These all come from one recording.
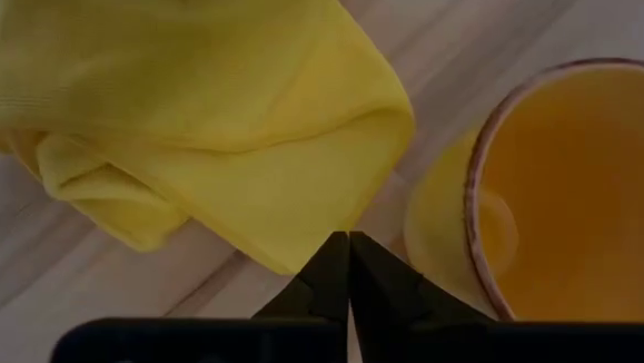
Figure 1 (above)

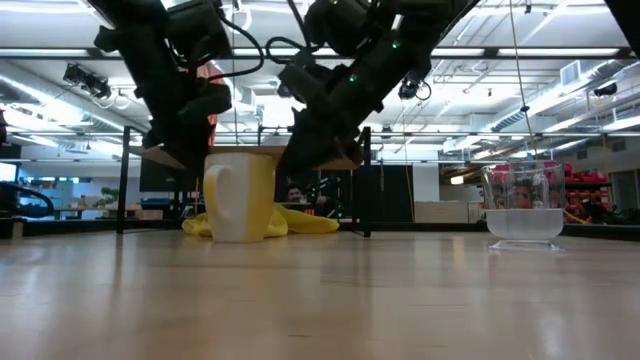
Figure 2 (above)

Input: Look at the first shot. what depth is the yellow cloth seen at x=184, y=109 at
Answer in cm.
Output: The camera is separated from the yellow cloth seen at x=184, y=109 by 17.0 cm.
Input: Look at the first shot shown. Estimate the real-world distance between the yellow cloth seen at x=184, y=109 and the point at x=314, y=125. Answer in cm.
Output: From the yellow cloth seen at x=184, y=109 to the point at x=314, y=125 it is 6.2 cm.
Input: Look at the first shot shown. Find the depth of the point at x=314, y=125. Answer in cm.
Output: The picture puts the point at x=314, y=125 at a depth of 18.2 cm.
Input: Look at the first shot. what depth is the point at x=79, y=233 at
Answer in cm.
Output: Along the camera's viewing axis, the point at x=79, y=233 is 17.4 cm out.
